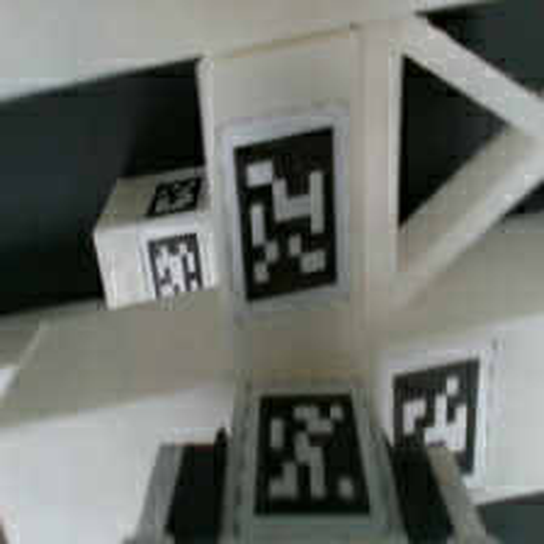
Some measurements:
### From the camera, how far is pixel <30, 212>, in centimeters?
17.5 cm.

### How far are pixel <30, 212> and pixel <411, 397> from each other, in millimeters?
170 mm.

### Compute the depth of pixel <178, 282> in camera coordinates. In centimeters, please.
15.2 cm.

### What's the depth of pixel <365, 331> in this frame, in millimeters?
87 mm.

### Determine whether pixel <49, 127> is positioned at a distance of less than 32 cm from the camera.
Yes.

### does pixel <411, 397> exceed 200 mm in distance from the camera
No.

